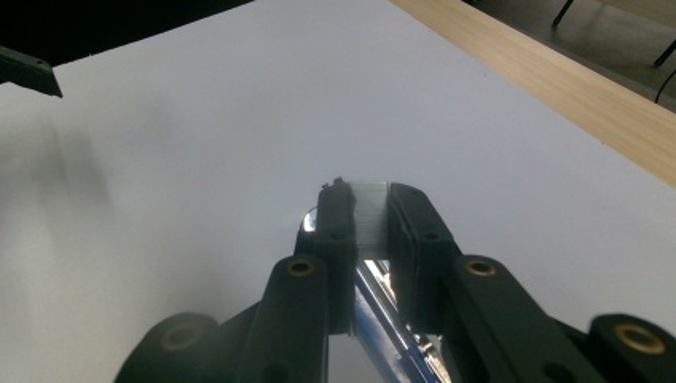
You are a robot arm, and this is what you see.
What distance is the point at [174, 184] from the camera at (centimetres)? around 27.4 cm
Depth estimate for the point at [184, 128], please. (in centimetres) around 31.2 cm
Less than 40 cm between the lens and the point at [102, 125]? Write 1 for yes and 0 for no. 1
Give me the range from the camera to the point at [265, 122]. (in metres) around 0.307 m
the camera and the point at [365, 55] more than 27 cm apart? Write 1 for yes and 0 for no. 1
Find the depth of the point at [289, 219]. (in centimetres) around 24.5 cm
